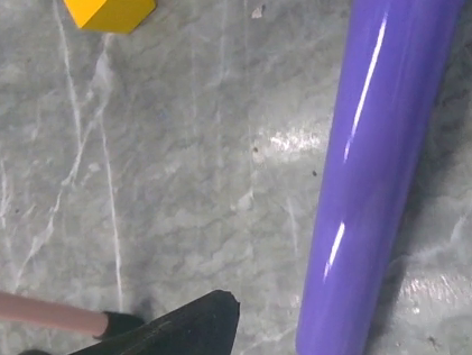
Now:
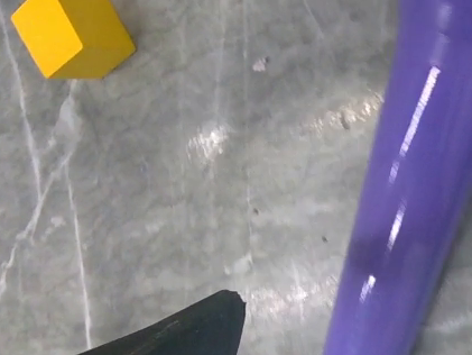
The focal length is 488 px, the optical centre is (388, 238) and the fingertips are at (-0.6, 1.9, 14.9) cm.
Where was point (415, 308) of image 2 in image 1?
[380, 247]
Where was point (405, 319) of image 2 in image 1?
[373, 258]
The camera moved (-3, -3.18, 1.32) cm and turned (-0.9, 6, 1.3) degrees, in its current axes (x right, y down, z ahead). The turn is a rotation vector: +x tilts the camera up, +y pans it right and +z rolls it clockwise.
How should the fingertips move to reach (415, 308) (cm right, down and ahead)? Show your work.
Match in image 1: (380, 247)
Lens distortion: small
With the camera's turn undone = (380, 247) rotated by (0.9, -6, -1.3) degrees = (329, 240)
Disparity in x = 329 - 415 = -86 px
Pixels from centre = 329 - 388 = -59 px
Depth = (focal length * move right - pixels from centre * move ahead) / disparity = (488 * (-3) - (-59) * 1.32) / (-86) = (-1464 - (-77.88)) / (-86) = -1386.12 / (-86) = 16.1 cm
Right of the camera = (x - centre x) * depth / focal length = (415 - 388) * 16.1 / 488 = 0.9 cm
Down from the camera = (y - centre y) * depth / focal length = (308 - 238) * 16.1 / 488 = 2.3 cm
From the fingertips = (right, down, depth) - fingertips = (0.9, 2.3, 16.1) - (-0.6, 1.9, 14.9) = (1.5, 0.4, 1.2) cm
Between the fingers? maybe
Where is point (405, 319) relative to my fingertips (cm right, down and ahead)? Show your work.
Match in image 1: (373, 258)
Lens distortion: small
With the camera's turn undone = (373, 258) rotated by (0.9, -6, -1.3) degrees = (322, 251)
Disparity in x = 322 - 405 = -83 px
Pixels from centre = 322 - 388 = -66 px
Depth = (focal length * move right - pixels from centre * move ahead) / disparity = (488 * (-3) - (-66) * 1.32) / (-83) = (-1464 - (-87.12)) / (-83) = -1376.88 / (-83) = 16.6 cm
Right of the camera = (x - centre x) * depth / focal length = (405 - 388) * 16.6 / 488 = 0.6 cm
Down from the camera = (y - centre y) * depth / focal length = (319 - 238) * 16.6 / 488 = 2.8 cm
From the fingertips = (right, down, depth) - fingertips = (0.6, 2.8, 16.6) - (-0.6, 1.9, 14.9) = (1.2, 0.9, 1.7) cm
Between the fingers? maybe
